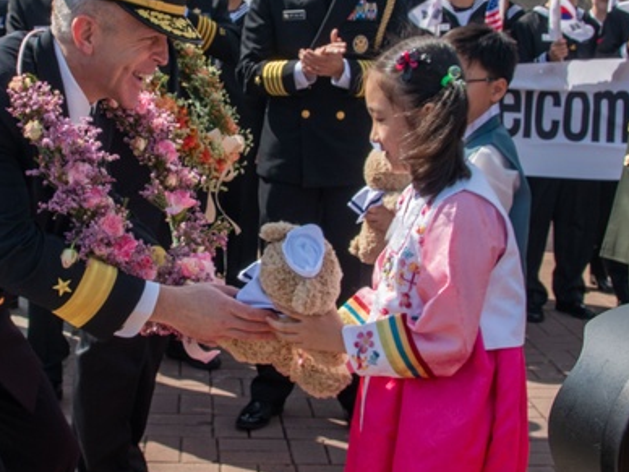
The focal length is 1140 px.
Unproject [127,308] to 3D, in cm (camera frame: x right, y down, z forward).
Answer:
(-53, 21, 318)

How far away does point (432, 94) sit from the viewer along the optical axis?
3.18m

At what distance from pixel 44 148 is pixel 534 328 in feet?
16.5

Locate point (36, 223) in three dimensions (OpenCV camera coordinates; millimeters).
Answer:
(-790, -35, 3181)

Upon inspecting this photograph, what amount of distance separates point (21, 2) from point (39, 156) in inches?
128

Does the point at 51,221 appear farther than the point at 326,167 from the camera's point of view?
No

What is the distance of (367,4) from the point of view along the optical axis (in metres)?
6.20

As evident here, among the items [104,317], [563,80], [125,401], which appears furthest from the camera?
[563,80]

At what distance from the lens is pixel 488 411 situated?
3111mm

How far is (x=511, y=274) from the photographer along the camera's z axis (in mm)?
3234

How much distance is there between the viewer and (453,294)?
2968mm

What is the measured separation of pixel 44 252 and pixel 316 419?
2961 millimetres

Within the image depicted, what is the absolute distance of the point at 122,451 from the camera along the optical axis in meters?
4.27

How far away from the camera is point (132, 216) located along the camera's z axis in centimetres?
359

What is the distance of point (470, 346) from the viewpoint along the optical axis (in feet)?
9.88

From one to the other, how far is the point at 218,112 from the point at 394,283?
132cm

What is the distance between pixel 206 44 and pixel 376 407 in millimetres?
4655

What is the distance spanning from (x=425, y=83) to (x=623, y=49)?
6058 millimetres

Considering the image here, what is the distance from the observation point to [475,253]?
3025 millimetres

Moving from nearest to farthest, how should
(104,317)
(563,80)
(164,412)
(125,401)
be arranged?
(104,317) → (125,401) → (164,412) → (563,80)

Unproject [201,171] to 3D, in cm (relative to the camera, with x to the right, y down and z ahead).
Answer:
(-38, -22, 384)

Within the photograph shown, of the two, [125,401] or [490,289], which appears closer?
[490,289]

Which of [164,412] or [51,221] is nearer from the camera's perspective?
[51,221]
